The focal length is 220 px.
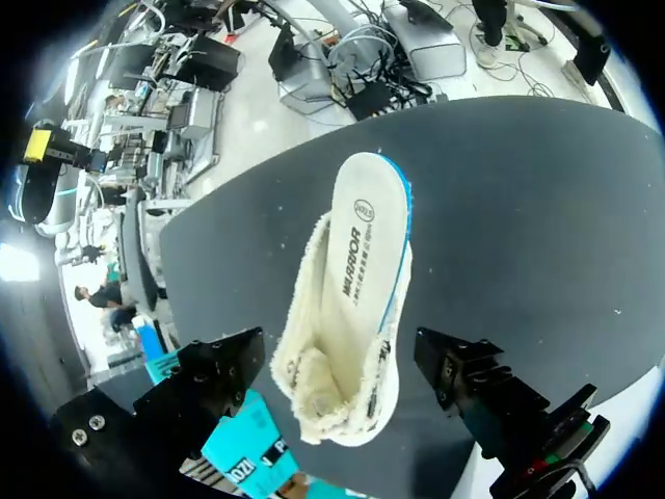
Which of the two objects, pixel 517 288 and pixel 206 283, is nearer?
pixel 517 288

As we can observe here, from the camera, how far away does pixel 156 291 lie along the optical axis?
88.4 cm

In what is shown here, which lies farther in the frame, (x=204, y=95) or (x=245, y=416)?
(x=204, y=95)

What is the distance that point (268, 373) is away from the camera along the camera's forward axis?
30.2 cm

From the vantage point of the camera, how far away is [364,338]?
0.135 metres

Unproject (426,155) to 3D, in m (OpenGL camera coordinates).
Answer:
(0.073, 0.084, -0.159)

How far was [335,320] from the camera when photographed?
159mm

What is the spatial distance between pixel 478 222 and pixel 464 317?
80mm

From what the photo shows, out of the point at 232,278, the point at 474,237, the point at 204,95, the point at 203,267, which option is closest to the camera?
the point at 474,237

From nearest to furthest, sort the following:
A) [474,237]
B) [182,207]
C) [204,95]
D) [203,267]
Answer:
[474,237] < [203,267] < [182,207] < [204,95]

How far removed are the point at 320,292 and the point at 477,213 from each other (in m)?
0.141

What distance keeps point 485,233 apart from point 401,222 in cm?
9.9

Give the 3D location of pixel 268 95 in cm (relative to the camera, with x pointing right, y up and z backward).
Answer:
(-47.8, 109.1, -113.2)

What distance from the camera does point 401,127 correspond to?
0.539 ft

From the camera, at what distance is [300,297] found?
161mm

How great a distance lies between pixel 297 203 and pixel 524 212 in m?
0.217

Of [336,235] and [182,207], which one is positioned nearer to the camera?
[336,235]

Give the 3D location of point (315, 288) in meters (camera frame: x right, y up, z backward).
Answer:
(-0.018, -0.025, -0.168)

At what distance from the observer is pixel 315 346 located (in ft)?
0.544

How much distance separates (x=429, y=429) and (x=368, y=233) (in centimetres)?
24.9

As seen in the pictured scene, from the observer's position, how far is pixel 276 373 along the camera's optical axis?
136 millimetres

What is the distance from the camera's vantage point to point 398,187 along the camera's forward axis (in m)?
0.095

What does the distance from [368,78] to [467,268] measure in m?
0.948
